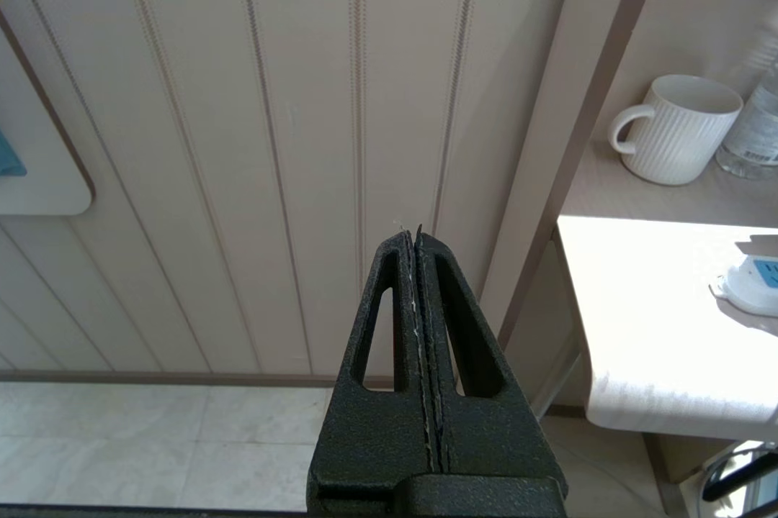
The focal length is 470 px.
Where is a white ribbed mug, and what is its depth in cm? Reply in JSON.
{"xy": [685, 114], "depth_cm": 47.9}
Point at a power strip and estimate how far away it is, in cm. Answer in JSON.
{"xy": [775, 286], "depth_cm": 40.1}
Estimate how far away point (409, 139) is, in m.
0.642
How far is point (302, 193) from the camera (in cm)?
71.6
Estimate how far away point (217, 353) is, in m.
1.043
